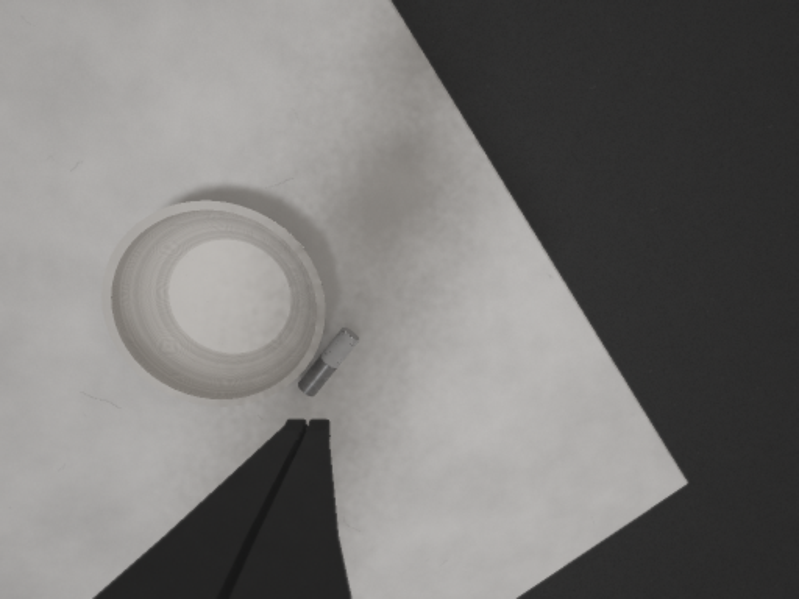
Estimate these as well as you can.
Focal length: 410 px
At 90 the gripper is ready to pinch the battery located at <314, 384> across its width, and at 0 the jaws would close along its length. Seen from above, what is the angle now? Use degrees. 52
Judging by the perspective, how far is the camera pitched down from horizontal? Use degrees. 75
